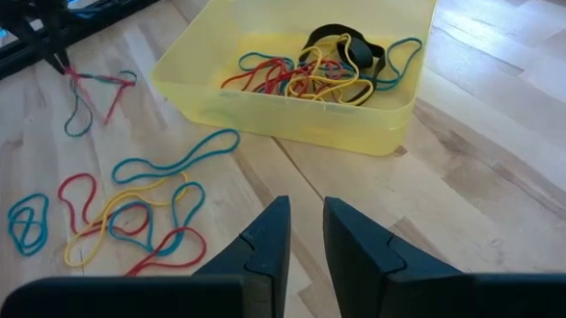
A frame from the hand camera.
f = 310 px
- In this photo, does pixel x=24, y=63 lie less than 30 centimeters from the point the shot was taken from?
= No.
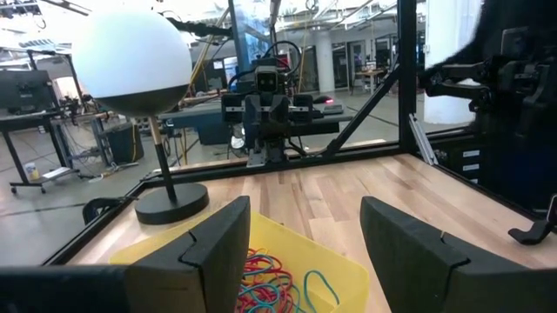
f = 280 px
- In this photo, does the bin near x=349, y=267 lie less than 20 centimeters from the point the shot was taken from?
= No.
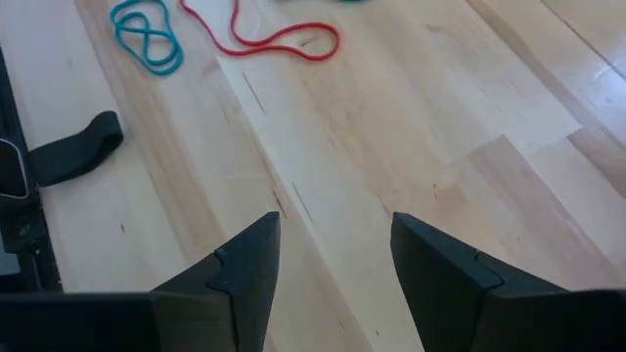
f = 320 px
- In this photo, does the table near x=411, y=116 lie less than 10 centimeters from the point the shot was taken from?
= No.
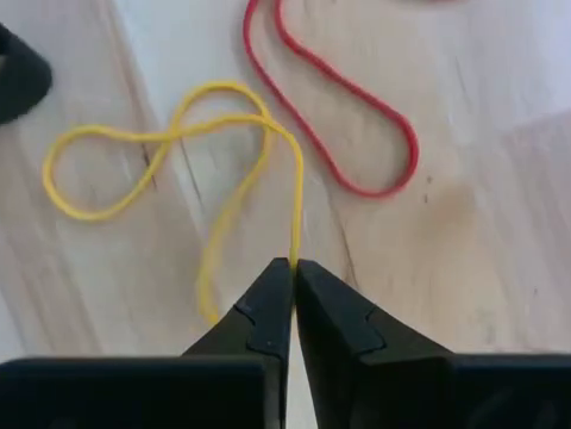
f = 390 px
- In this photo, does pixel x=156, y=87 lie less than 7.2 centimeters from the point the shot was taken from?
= No.
